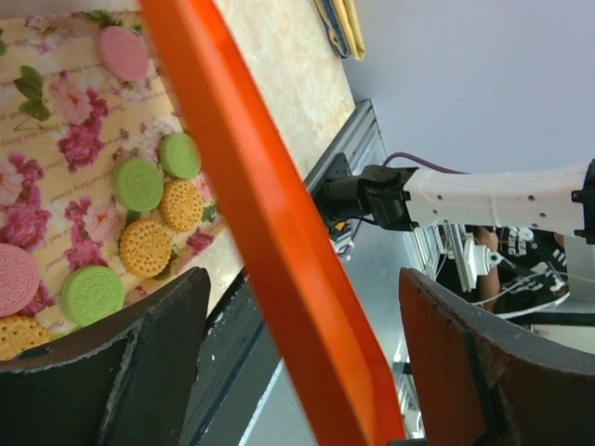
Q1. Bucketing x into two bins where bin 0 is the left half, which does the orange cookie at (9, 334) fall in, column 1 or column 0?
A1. column 0

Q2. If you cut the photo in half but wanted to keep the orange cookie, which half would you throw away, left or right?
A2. right

